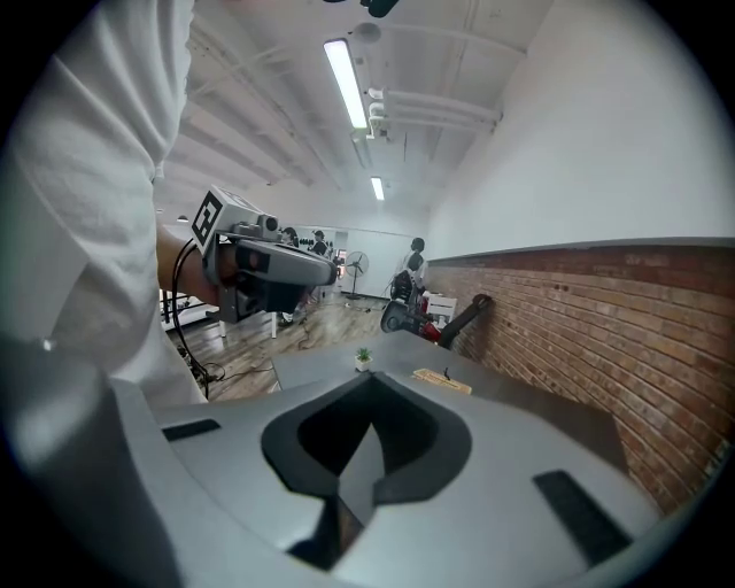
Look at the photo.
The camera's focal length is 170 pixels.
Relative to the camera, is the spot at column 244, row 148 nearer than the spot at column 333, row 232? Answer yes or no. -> Yes.
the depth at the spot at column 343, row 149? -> I'd say 10.0 ft.
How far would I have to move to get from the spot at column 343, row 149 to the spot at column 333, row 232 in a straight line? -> 8.7 ft
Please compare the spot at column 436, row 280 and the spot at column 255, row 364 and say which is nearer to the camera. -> The spot at column 255, row 364.
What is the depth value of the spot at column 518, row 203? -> Estimated at 3.2 ft.
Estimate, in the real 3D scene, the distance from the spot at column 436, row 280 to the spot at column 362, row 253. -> Best guess: 7.9 ft.
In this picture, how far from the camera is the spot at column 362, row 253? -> Around 16.8 ft.
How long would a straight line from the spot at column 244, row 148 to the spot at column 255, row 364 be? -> I'd say 15.0 ft.
